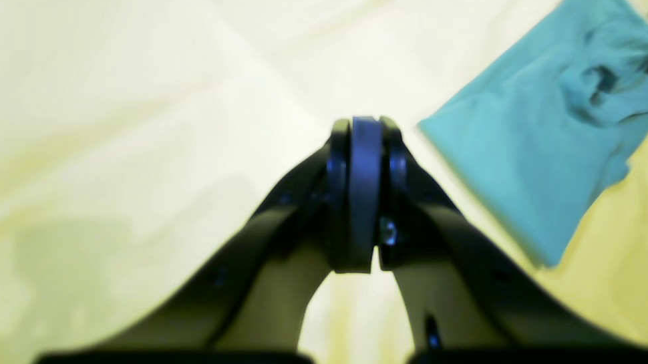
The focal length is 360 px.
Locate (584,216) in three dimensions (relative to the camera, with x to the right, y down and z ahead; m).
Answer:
(0.237, 0.031, 0.309)

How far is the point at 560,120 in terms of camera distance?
32.9 cm

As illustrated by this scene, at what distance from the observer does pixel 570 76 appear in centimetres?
35.6

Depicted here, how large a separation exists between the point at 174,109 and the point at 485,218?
9.55 inches

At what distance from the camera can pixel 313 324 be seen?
22.5 cm

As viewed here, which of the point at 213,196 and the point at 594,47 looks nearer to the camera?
the point at 213,196

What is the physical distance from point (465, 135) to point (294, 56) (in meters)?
0.15

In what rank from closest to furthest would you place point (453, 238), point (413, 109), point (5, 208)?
point (453, 238) < point (5, 208) < point (413, 109)

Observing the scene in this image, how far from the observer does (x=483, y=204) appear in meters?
0.28

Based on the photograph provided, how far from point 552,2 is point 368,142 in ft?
1.47

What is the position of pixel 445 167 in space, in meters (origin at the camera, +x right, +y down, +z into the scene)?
(0.099, -0.011, 0.286)

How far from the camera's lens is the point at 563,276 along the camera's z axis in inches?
11.02

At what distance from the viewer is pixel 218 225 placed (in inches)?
9.02

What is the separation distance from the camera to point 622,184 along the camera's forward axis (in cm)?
33.4

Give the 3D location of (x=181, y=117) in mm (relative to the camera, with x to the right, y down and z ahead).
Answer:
(-93, -43, 246)

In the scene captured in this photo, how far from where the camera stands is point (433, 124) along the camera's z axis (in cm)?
29.1

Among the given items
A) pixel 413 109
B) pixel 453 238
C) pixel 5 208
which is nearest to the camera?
pixel 453 238

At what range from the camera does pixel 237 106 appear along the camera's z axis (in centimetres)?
25.8

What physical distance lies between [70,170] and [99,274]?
2.49 inches

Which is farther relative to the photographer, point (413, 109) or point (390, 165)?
point (413, 109)

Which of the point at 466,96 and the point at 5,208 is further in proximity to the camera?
the point at 466,96

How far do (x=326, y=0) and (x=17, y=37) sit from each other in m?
0.22

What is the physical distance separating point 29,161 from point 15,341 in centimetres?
9.5
